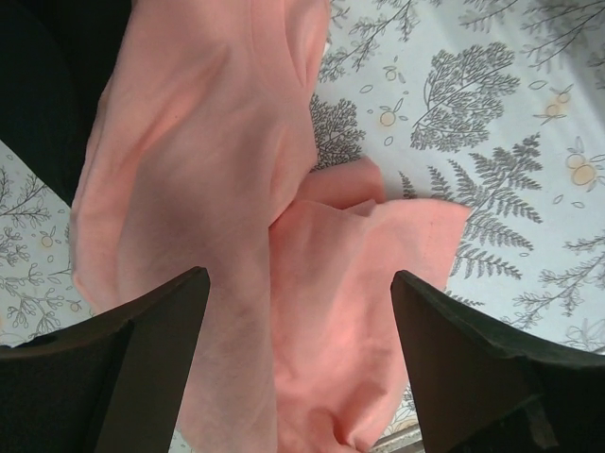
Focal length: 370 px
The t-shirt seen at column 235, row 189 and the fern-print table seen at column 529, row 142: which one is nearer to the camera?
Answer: The t-shirt.
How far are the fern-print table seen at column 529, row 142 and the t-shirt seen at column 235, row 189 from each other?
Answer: Around 17.9 centimetres.
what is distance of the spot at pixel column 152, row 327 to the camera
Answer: Around 9.7 centimetres.
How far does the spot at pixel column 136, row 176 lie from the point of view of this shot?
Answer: Around 18.3 centimetres.
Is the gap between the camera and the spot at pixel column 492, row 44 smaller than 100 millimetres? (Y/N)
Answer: N.
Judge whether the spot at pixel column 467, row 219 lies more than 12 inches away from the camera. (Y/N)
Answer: N.
